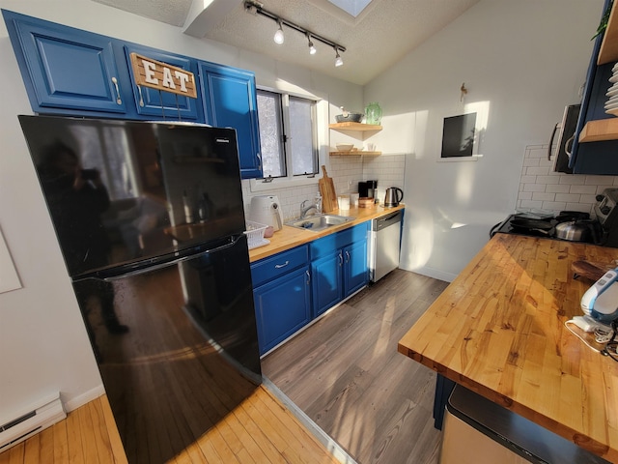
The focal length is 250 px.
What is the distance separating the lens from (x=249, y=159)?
75.4 inches

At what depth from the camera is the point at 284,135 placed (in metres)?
2.58

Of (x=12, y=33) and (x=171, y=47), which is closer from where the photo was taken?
(x=12, y=33)

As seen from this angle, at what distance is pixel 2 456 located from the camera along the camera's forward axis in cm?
136

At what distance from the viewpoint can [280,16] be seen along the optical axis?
184 centimetres

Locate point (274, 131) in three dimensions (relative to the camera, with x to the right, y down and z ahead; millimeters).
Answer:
(-342, -997, 2523)

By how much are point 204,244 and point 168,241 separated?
0.16m

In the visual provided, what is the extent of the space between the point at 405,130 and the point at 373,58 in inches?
32.9

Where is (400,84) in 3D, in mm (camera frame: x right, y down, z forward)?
(1046, -1688, 2898)

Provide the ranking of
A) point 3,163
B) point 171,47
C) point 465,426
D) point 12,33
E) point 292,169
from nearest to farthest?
point 465,426, point 12,33, point 3,163, point 171,47, point 292,169

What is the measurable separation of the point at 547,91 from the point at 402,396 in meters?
2.66

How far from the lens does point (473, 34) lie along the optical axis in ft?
7.70

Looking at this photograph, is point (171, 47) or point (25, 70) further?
point (171, 47)

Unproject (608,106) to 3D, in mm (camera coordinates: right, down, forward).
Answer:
(902, -376, 761)

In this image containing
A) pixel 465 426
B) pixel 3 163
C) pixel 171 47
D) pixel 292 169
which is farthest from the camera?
pixel 292 169

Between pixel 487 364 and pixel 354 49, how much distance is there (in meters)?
2.74

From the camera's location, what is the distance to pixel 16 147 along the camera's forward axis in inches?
51.2

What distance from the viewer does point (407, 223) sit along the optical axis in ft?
10.6

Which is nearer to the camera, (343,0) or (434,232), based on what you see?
(343,0)

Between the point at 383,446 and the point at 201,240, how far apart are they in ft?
4.75

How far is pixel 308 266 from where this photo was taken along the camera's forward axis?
209 centimetres

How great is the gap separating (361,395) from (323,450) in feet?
1.36

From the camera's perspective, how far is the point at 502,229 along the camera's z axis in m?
2.10
